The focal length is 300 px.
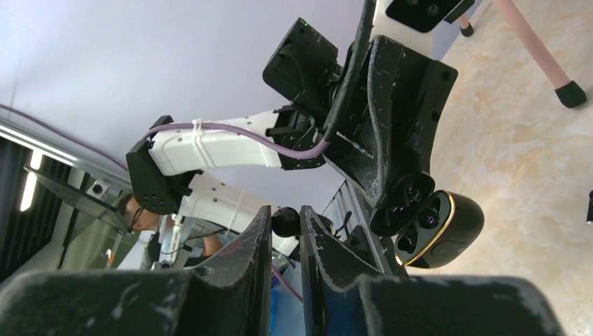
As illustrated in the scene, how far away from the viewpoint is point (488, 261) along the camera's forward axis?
337mm

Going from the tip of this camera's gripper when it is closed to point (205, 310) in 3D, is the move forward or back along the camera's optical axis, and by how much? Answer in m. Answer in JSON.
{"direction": "back", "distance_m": 0.109}

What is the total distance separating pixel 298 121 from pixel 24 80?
0.771 meters

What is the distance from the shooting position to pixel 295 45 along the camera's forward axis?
0.287 m

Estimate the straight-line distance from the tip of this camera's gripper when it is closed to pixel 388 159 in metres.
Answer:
0.078

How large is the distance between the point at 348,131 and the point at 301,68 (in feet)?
0.324

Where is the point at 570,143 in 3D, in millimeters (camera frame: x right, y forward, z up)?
(285, 311, 27)

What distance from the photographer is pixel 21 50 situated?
69.4 cm

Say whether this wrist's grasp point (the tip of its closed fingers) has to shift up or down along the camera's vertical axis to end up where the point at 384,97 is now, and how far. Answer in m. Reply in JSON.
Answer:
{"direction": "up", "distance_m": 0.071}

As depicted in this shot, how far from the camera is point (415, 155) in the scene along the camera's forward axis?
20.6 cm

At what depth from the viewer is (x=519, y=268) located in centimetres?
30.3

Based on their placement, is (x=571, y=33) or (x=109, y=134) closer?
(x=571, y=33)

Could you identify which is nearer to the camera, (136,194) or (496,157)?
(496,157)

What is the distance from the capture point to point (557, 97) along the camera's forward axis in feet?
1.144

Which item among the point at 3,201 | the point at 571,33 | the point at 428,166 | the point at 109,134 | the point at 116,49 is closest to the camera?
the point at 428,166

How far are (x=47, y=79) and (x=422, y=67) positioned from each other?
34.02 inches

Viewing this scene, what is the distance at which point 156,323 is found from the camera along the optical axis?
1.18 inches

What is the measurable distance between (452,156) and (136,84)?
702 millimetres

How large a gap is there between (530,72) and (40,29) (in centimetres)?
95.5

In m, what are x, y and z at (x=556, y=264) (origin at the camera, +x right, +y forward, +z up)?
(0.238, 0.274, -0.086)

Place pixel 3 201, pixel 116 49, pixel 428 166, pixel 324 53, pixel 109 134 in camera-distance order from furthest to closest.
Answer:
pixel 3 201 > pixel 109 134 > pixel 116 49 > pixel 324 53 > pixel 428 166

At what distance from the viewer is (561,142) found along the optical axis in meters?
0.320

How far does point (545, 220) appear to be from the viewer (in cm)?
30.1

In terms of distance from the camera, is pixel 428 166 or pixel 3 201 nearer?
pixel 428 166

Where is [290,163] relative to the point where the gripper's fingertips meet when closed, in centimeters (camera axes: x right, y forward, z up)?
(-0.4, 22.2, 2.8)

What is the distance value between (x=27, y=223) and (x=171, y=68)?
4.223 m

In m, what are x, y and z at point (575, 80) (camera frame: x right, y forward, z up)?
(0.316, 0.339, 0.101)
